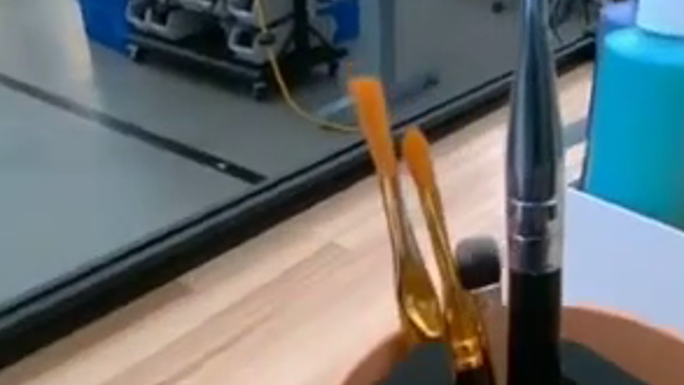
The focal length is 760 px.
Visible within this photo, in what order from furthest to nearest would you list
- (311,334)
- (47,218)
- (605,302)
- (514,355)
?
(47,218) > (311,334) > (605,302) > (514,355)

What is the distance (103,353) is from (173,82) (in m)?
3.101

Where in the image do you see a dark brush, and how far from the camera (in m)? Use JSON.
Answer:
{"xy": [526, 241], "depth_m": 0.090}

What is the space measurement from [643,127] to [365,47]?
10.852ft

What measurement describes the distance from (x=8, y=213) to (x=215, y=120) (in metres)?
0.858

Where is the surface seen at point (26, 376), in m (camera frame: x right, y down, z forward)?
(-0.134, 0.080, 0.337)

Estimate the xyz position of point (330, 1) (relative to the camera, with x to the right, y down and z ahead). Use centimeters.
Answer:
(-3.9, -83.0, 339.3)

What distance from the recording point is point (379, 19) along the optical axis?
9.944ft

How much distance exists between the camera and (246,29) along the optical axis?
10.132ft

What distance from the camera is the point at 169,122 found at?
2960mm

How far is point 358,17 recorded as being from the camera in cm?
357.2

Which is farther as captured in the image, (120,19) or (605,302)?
(120,19)

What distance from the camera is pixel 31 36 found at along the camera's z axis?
403.9 cm

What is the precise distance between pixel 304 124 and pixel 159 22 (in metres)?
0.988

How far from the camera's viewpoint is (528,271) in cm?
9.1

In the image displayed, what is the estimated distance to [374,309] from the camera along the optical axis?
36.9cm

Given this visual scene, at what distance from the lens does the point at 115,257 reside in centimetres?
39.4

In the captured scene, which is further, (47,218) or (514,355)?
(47,218)
